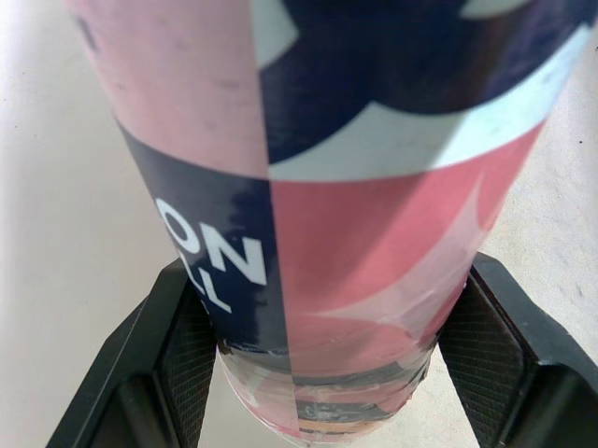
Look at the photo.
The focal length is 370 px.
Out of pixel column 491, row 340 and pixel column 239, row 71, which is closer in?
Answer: The closer one is pixel column 239, row 71.
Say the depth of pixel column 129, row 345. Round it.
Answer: 0.06 m, roughly.
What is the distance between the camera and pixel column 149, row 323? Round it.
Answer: 0.06 m or so.
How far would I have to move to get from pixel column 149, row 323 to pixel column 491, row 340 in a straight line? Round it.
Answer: The distance is about 0.06 m.
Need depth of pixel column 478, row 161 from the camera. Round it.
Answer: Its depth is about 0.06 m.
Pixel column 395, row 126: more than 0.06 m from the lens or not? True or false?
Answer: false
